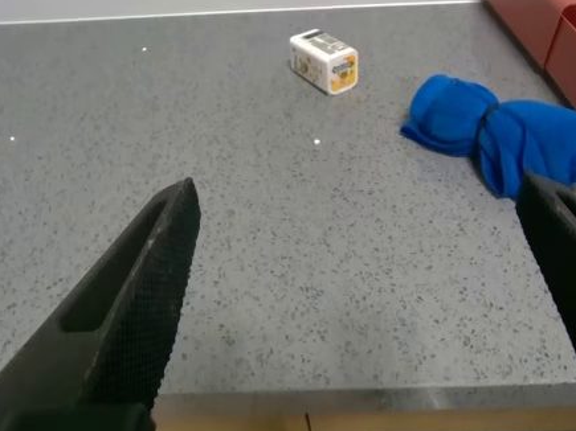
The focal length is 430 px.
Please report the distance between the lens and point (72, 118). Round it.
approximately 48 cm

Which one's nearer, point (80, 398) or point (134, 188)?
point (80, 398)

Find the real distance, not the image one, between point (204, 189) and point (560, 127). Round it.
approximately 29 cm

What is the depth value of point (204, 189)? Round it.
approximately 38 cm

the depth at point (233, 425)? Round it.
approximately 27 cm

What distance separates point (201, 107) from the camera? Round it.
approximately 47 cm

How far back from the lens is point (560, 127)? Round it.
approximately 31 cm

